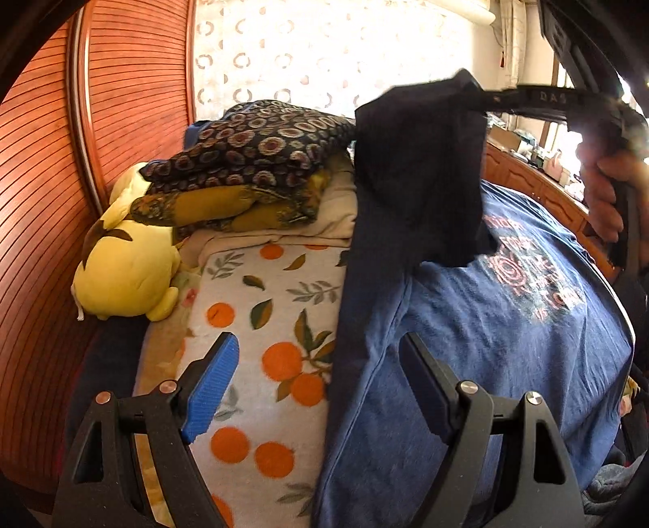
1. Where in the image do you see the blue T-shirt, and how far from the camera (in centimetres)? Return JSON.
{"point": [478, 349], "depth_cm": 14.4}
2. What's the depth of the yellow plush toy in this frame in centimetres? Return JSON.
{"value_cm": 32.2}
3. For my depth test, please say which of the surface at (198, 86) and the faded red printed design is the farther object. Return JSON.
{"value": "surface at (198, 86)"}
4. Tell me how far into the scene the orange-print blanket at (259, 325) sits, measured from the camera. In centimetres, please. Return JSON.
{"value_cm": 15.4}
